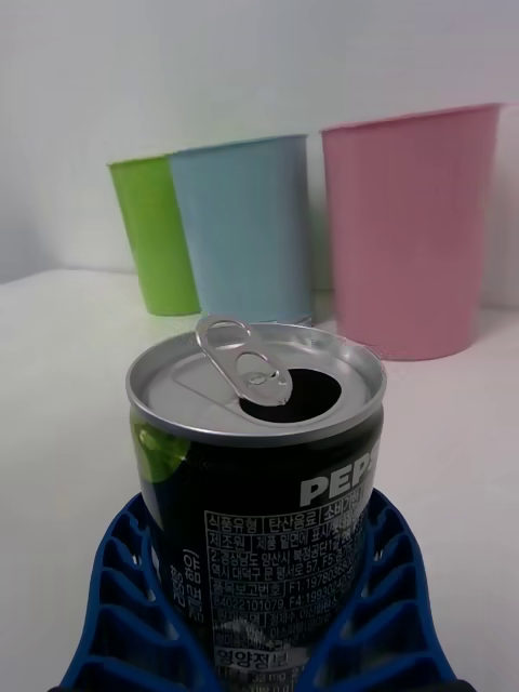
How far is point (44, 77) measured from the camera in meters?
0.802

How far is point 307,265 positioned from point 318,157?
17.2cm

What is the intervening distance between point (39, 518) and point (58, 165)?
0.826m

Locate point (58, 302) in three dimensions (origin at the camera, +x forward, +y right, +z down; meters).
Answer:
(0.847, -0.392, -0.094)

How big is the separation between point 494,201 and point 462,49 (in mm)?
158

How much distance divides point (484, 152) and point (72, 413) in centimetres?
44.9

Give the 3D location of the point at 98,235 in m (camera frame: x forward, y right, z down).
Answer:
(0.920, -0.339, -0.248)

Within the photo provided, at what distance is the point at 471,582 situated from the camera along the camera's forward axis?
21.7cm

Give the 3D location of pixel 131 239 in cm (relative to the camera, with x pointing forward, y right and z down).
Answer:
(60.8, -17.7, -15.7)

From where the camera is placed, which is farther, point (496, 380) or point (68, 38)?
point (68, 38)

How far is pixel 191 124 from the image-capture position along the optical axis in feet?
2.167

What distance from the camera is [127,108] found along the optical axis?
72.2cm

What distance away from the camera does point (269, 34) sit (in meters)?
0.536

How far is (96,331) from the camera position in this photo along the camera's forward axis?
0.655 metres

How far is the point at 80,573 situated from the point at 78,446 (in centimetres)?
14.4

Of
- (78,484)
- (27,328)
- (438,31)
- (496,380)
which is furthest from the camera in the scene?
(27,328)

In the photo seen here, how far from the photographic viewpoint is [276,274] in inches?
18.68

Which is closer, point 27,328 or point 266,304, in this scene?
point 266,304

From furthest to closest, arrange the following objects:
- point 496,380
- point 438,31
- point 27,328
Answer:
point 27,328 > point 438,31 > point 496,380

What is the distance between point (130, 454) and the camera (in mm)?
356

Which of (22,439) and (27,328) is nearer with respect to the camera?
(22,439)

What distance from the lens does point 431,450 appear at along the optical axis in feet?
1.027

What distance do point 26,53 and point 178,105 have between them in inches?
15.56
